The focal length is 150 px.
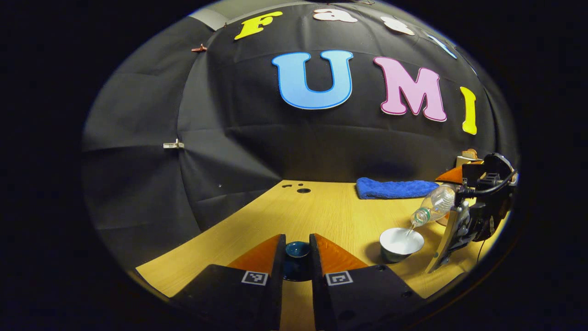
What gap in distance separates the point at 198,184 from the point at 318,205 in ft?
1.67

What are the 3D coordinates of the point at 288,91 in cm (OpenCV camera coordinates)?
(-2.0, -32.7, 48.8)

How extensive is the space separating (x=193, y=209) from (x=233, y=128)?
0.46 metres

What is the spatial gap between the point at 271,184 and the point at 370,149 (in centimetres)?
49.8

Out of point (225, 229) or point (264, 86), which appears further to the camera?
point (264, 86)

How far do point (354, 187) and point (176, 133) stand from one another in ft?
2.63

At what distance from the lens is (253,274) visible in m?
0.06

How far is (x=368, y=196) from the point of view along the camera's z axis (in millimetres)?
442

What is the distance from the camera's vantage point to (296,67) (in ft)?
1.46

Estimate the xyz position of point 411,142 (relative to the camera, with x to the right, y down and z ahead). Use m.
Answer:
(0.463, -0.111, 0.428)

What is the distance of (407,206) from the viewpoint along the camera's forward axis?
33.2 cm

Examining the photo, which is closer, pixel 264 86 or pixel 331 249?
pixel 331 249

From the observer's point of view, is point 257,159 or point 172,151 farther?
point 257,159

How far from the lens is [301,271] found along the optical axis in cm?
9.1

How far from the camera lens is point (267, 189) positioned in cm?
73.0

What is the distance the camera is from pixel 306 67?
43.9cm

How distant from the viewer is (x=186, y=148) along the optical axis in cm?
48.9
